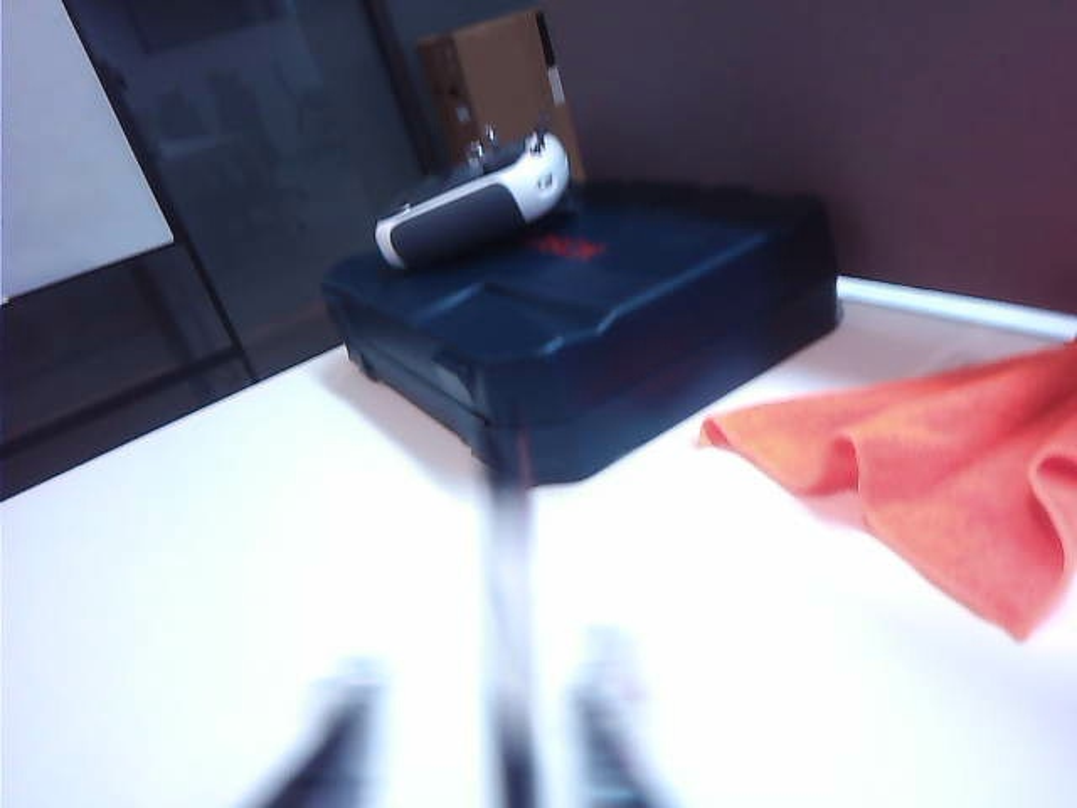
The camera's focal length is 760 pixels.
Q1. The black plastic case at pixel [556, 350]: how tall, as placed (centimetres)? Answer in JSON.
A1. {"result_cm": 8.8}

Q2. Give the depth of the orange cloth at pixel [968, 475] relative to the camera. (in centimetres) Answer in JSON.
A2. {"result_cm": 35.8}

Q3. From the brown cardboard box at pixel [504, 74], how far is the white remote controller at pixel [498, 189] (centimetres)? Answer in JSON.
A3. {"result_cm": 219.9}

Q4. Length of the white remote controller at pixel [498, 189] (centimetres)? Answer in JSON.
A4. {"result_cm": 16.1}

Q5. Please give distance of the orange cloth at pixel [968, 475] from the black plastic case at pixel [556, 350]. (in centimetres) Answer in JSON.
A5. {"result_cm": 20.9}

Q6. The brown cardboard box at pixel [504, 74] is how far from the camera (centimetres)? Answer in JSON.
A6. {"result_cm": 256.5}

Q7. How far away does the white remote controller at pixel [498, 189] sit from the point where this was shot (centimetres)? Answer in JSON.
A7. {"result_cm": 57.6}

